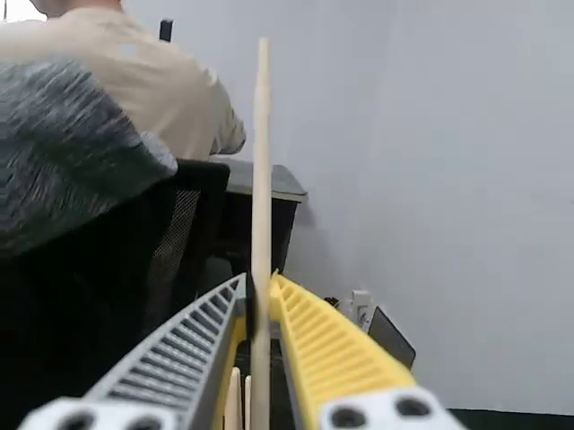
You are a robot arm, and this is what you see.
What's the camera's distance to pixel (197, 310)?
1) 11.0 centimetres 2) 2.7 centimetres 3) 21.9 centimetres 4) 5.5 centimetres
1)
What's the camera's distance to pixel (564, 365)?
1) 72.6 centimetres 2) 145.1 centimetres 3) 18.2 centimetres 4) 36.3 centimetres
1)
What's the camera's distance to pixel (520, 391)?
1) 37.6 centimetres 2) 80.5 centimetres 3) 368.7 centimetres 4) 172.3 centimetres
2)
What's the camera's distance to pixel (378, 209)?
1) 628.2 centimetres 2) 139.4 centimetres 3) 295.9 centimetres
2)
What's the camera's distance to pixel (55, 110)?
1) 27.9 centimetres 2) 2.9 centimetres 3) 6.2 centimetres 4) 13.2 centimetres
1)
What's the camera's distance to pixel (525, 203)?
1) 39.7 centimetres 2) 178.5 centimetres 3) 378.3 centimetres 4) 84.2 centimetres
4)
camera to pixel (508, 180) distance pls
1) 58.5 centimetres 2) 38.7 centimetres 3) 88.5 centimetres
3)
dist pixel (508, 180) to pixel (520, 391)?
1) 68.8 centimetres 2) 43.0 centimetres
2)
